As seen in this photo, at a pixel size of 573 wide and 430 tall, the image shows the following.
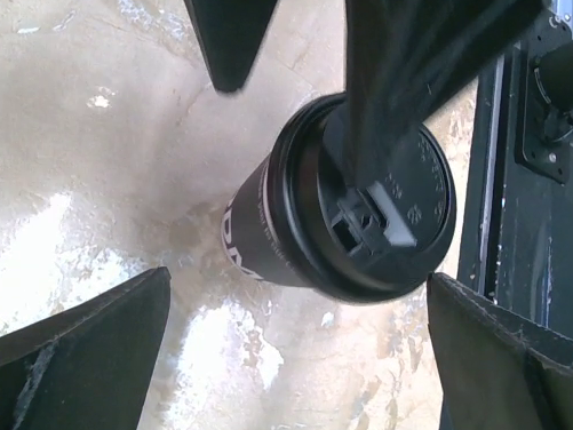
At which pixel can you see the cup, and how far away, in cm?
(289,229), 15.7 cm

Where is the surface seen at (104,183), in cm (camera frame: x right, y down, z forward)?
(-9.7, -1.7, 24.7)

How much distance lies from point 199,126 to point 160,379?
0.146 meters

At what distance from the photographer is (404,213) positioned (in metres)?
0.170

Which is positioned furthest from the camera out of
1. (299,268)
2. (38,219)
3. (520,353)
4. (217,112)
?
(217,112)

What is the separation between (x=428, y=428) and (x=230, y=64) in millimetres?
272

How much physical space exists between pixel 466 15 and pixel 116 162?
7.78 inches

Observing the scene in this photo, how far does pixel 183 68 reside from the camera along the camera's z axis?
27.9 cm

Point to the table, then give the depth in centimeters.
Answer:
(86, 135), 24.8 centimeters

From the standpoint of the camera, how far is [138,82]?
0.872 feet

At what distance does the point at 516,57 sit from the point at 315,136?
0.371m

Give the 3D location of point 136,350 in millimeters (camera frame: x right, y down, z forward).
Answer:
(-40, 37, 124)

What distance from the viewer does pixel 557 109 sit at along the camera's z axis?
41.8 cm

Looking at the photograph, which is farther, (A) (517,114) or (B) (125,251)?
(A) (517,114)

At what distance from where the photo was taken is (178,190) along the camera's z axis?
26.4 centimetres

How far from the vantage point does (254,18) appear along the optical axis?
183 mm

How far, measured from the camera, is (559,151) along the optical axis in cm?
42.1

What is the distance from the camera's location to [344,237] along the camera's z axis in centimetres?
15.4

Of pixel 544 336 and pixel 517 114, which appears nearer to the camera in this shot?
pixel 544 336
